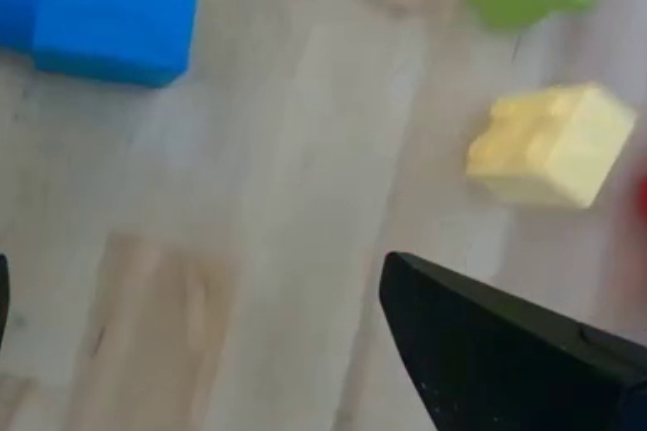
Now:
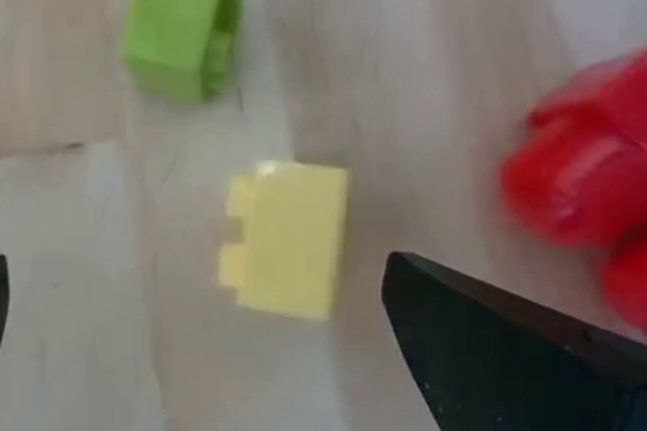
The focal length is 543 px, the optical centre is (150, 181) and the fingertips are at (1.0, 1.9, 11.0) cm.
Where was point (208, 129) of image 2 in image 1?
[492, 52]
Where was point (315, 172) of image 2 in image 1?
[620, 107]
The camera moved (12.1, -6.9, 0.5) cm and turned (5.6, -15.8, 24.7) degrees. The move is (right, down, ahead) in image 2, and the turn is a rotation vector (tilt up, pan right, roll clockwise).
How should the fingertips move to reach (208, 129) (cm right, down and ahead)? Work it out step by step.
Match in image 1: (492, 52)
Lens distortion: small
With the camera's turn undone = (492, 52) rotated by (-5.6, 15.8, -24.7) degrees = (627, -108)
Disparity in x = 627 − 208 = 419 px
Pixels from centre = 627 − 150 = 477 px
Depth = (focal length × move right − pixels from centre × move ahead) ÷ disparity = (543 × 12.1 − 477 × 0.5) ÷ 419 = (6570.3 − 238.5) ÷ 419 = 6331.8 ÷ 419 = 15.1 cm
Right of the camera = (x − centre x) × depth ÷ focal length = (208 − 150) × 15.1 ÷ 543 = 1.6 cm
Down from the camera = (y − centre y) × depth ÷ focal length = (129 − 181) × 15.1 ÷ 543 = -1.4 cm
Offset = (right, down, depth) − fingertips = (1.6, -1.4, 15.1) − (1.0, 1.9, 11.0) = (0.6, -3.3, 4.1) cm
Between the fingers? no
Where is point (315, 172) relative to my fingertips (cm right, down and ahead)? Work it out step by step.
Match in image 1: (620, 107)
Lens distortion: small
With the camera's turn undone = (620, 107) rotated by (-5.6, 15.8, -24.7) degrees = (846, -141)
Disparity in x = 846 − 315 = 531 px
Pixels from centre = 846 − 150 = 696 px
Depth = (focal length × move right − pixels from centre × move ahead) ÷ disparity = (543 × 12.1 − 696 × 0.5) ÷ 531 = (6570.3 − 348) ÷ 531 = 6222.3 ÷ 531 = 11.7 cm
Right of the camera = (x − centre x) × depth ÷ focal length = (315 − 150) × 11.7 ÷ 543 = 3.6 cm
Down from the camera = (y − centre y) × depth ÷ focal length = (172 − 181) × 11.7 ÷ 543 = -0.2 cm
Offset = (right, down, depth) − fingertips = (3.6, -0.2, 11.7) − (1.0, 1.9, 11.0) = (2.6, -2.1, 0.7) cm
Between the fingers? maybe
